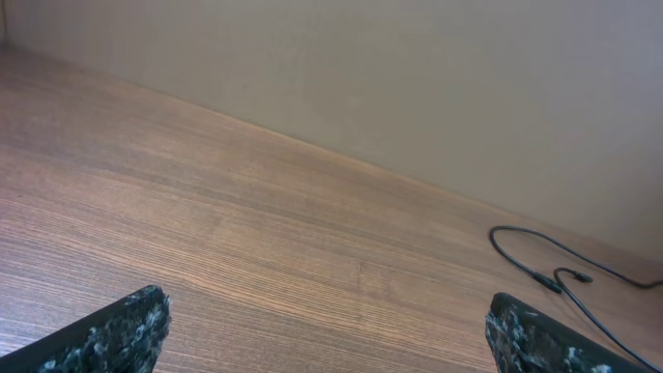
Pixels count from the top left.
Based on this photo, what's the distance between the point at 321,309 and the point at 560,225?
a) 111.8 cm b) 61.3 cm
b
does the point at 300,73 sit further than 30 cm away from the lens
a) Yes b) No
a
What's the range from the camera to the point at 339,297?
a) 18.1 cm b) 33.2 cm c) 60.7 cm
b
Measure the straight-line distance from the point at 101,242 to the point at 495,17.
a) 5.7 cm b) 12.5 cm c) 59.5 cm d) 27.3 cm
c
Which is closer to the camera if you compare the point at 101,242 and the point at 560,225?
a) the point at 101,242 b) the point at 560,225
a
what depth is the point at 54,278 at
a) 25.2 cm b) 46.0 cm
a
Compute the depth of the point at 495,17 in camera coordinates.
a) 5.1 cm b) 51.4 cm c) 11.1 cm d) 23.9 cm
b
